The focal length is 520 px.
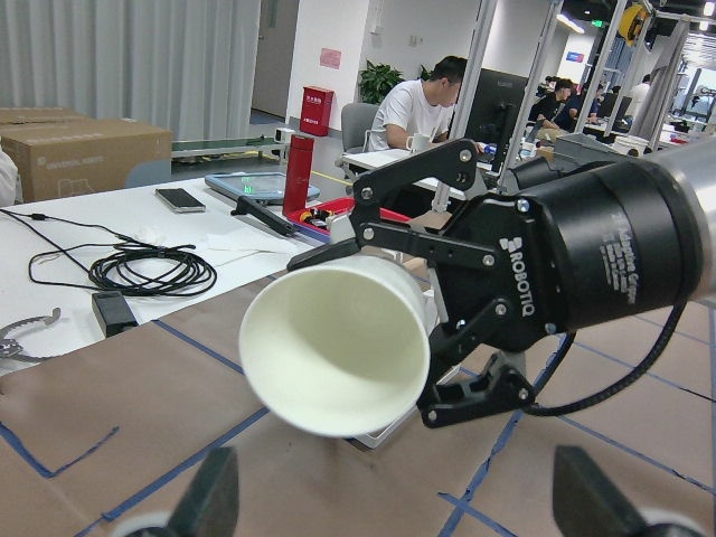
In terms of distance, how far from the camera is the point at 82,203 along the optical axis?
1.278 m

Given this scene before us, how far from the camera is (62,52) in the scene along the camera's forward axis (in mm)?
3308

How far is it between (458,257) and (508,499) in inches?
15.65

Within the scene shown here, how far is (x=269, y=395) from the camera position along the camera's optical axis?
0.262 meters

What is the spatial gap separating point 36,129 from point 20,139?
237 millimetres

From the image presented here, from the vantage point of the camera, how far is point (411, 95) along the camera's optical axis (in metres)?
2.624

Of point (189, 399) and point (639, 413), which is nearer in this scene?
point (189, 399)

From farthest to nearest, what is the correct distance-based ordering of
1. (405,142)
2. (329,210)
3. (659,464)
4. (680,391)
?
(405,142), (329,210), (680,391), (659,464)

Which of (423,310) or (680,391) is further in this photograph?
(680,391)

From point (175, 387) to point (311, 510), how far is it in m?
0.230

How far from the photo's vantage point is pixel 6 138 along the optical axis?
8.298ft

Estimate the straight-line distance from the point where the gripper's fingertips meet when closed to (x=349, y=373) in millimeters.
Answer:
124

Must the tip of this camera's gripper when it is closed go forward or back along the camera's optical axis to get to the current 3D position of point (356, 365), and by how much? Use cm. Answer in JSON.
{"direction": "forward", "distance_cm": 12.4}

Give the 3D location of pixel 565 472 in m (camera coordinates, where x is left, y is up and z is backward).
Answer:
(-0.055, -0.054, -0.138)

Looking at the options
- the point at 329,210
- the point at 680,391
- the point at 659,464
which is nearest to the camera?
the point at 659,464

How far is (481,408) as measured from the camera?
280 millimetres

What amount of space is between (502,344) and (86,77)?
3.982 metres

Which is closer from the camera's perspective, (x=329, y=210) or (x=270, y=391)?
(x=270, y=391)

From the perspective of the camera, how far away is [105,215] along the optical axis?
1.229 m

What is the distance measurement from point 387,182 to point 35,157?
2810 millimetres

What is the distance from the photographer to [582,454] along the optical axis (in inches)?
5.44

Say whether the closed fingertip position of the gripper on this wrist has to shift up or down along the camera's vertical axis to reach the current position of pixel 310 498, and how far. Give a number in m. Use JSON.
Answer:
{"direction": "down", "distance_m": 0.166}

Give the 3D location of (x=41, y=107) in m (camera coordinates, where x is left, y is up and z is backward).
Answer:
(2.009, 1.027, -3.260)

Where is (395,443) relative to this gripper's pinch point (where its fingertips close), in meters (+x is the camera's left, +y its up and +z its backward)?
(-0.028, -0.143, -0.441)

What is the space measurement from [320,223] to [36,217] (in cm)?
65.0

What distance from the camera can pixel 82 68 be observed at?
11.318ft

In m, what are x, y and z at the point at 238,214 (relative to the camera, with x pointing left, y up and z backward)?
(0.327, 0.151, -1.391)
